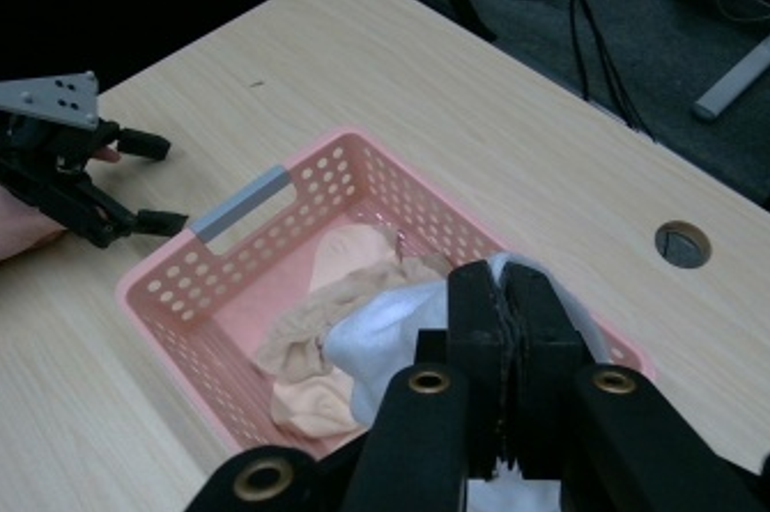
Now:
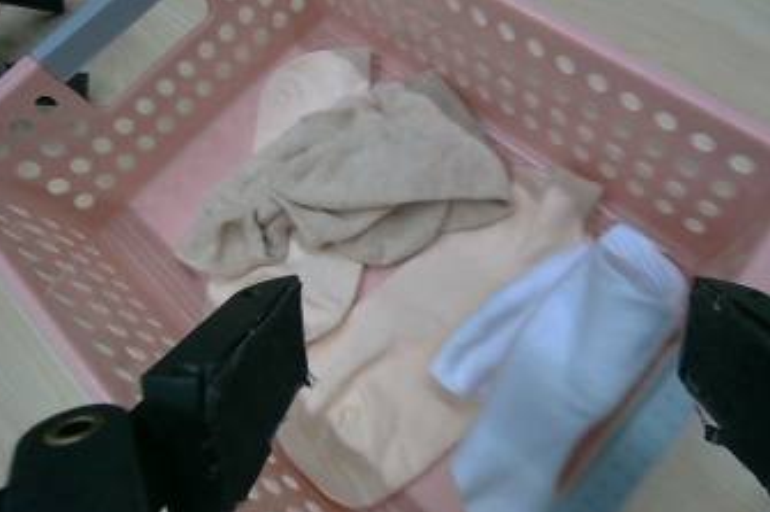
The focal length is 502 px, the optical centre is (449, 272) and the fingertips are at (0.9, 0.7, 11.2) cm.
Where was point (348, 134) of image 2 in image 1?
[383, 292]
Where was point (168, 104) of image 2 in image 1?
[257, 253]
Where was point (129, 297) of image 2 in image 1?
[220, 389]
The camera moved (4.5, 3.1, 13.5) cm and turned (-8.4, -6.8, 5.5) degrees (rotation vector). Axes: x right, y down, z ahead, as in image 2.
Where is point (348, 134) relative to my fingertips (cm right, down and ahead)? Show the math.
In image 1: (383, 292)
Lens distortion: small
Corrected for the turn = (383, 292) rotated by (8.4, 6.8, -5.5) degrees = (441, 222)
Parallax in x = 441 - 348 = 93 px
Pixels from centre = 441 - 449 = -8 px
Depth = (focal length · move right - pixels from centre · move ahead) / parallax = (502 · 4.5 - (-8) · 13.5) / 93 = (2259 - (-108)) / 93 = 2367 / 93 = 25.5 cm
Right of the camera = (x - centre x) · depth / focal length = (348 - 449) · 25.5 / 502 = -5.1 cm
Down from the camera = (y - centre y) · depth / focal length = (134 - 272) · 25.5 / 502 = -7.0 cm
From the fingertips = (right, down, depth) - fingertips = (-5.1, -7.0, 25.5) - (0.9, 0.7, 11.2) = (-6.0, -7.7, 14.3) cm
Between the fingers? no
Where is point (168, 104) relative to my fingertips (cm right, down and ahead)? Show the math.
In image 1: (257, 253)
Lens distortion: small
Corrected for the turn = (257, 253) rotated by (8.4, 6.8, -5.5) degrees = (316, 196)
Parallax in x = 316 - 168 = 148 px
Pixels from centre = 316 - 449 = -133 px
Depth = (focal length · move right - pixels from centre · move ahead) / parallax = (502 · 4.5 - (-133) · 13.5) / 148 = (2259 - (-1795.5)) / 148 = 4054.5 / 148 = 27.4 cm
Right of the camera ≈ -15.5 cm
Down from the camera ≈ -9.3 cm
From the fingertips = (right, down, depth) - fingertips = (-15.5, -9.3, 27.4) - (0.9, 0.7, 11.2) = (-16.4, -10.0, 16.2) cm
Between the fingers? no
